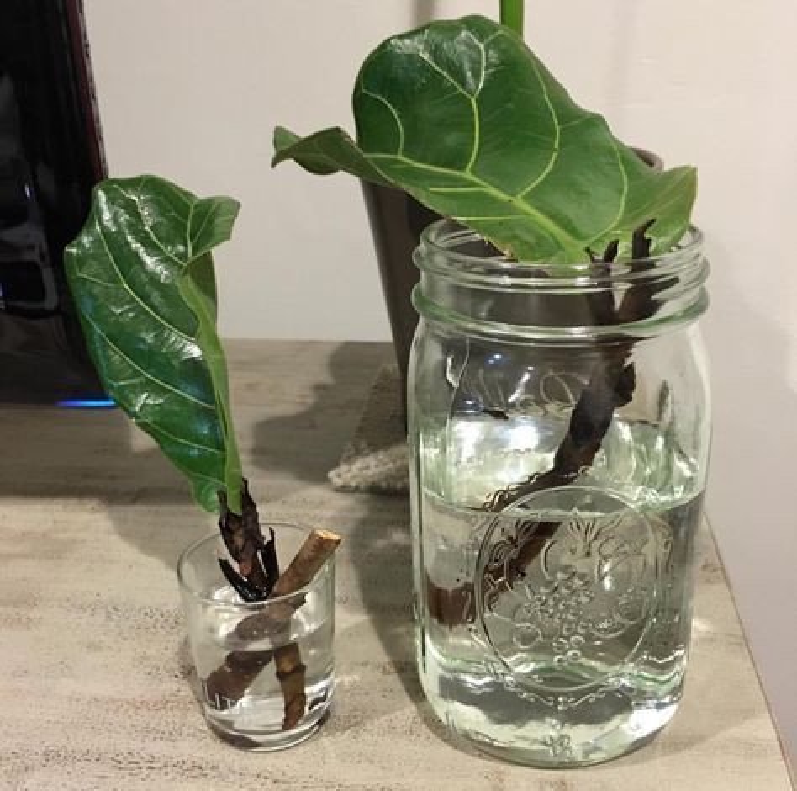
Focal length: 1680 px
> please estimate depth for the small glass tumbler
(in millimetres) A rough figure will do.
Close to 543 mm.
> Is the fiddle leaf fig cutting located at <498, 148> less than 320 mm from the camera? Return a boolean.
False
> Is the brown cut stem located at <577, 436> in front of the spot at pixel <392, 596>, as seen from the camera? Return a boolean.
True
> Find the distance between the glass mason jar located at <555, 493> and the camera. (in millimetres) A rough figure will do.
Close to 536 mm.
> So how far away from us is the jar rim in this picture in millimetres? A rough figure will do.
495 mm.
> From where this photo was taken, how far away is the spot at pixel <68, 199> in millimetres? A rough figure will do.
I'd say 631 mm.
